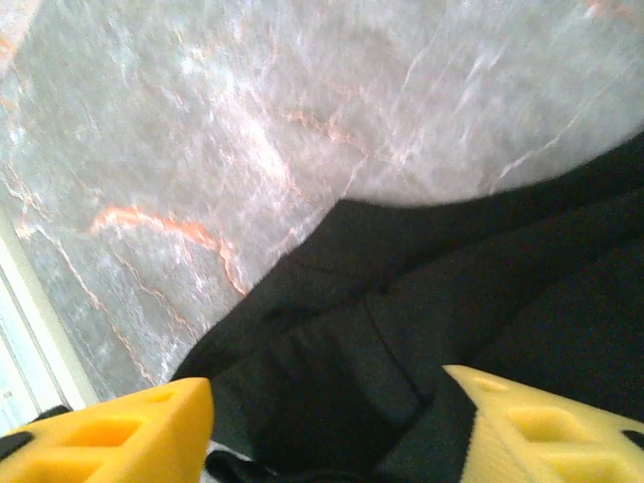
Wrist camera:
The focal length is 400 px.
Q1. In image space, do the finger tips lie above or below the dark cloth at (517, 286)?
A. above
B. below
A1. B

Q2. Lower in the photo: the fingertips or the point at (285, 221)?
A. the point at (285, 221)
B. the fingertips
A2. B

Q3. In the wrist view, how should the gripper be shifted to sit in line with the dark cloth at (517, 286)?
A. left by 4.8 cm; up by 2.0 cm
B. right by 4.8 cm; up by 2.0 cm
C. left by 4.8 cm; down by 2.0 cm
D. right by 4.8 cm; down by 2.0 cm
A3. B

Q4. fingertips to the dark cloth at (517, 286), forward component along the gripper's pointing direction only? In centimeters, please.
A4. 1.4 cm

